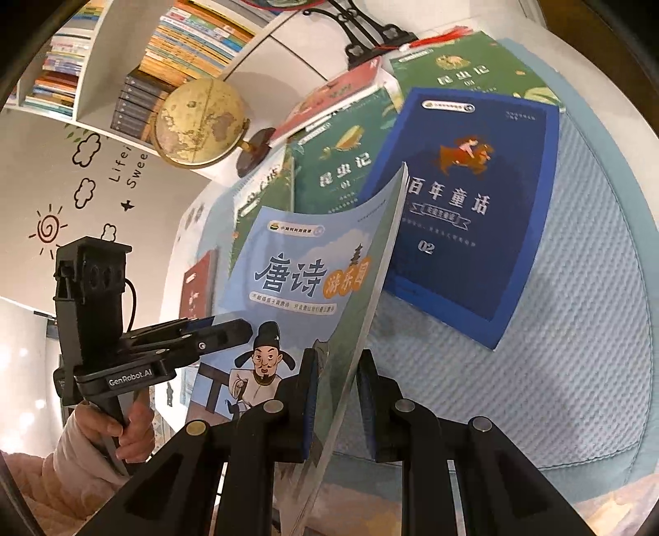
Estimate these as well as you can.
Along the viewing direction, how far away is the dark blue fairy-tale book at (473, 205)?
Approximately 6.5 inches.
Along the viewing direction, how far away is the spot at pixel (166, 204)?
Approximately 61.7 inches.
Along the viewing direction, how far away is the globe at (197, 123)?
Approximately 13.4 inches.
Along the viewing direction, how far away is the spot at pixel (330, 188)?
Approximately 10.7 inches.
Along the viewing direction, how far away is the spot at pixel (465, 420)?
Approximately 5.6 inches.
Along the viewing direction, how far away is the spot at pixel (355, 469)?
Approximately 7.4 inches.
From the camera's point of view, which is nearer: the spot at pixel (130, 166) or the spot at pixel (543, 268)?
Going with the spot at pixel (543, 268).
